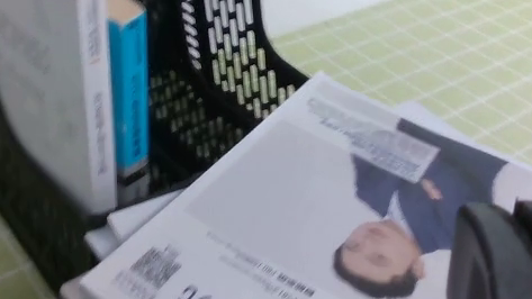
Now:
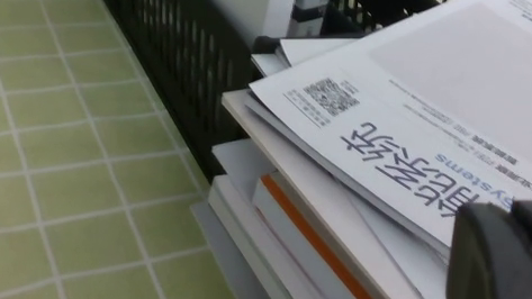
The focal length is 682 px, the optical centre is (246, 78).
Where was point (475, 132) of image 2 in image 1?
[280, 269]
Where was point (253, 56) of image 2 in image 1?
[87, 235]
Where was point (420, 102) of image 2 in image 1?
[232, 251]
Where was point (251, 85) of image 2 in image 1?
[83, 279]
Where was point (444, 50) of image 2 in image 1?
[253, 181]
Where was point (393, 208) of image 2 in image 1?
out of view
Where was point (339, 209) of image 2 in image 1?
out of view
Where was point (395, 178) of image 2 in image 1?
out of view
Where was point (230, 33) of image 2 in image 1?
[65, 208]
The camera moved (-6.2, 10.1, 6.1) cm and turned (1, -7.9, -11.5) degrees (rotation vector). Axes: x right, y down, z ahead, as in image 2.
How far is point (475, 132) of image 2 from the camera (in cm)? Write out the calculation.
Same point in image 1: (280, 269)
Lens distortion: small
Without the rotation = (280, 269) rotated by (-1, 7.9, 11.5) degrees = (334, 297)
Shift in y = 297 - 132 = 165 px
Pixels from centre = 297 - 78 = 219 px
Depth = (focal length * move down - pixels from centre * move ahead) / shift = (682 * 10.1 - 219 * 6.1) / 165 = (6888.2 - 1335.9) / 165 = 5552.3 / 165 = 33.7 cm
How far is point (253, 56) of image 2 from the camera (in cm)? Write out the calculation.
Same point in image 1: (87, 235)
Lens distortion: small
Without the rotation = (87, 235) rotated by (-1, 7.9, 11.5) degrees = (154, 219)
Shift in y = 219 - 56 = 163 px
Pixels from centre = 219 - 78 = 141 px
Depth = (focal length * move down - pixels from centre * move ahead) / shift = (682 * 10.1 - 141 * 6.1) / 163 = (6888.2 - 860.1) / 163 = 6028.1 / 163 = 37.0 cm
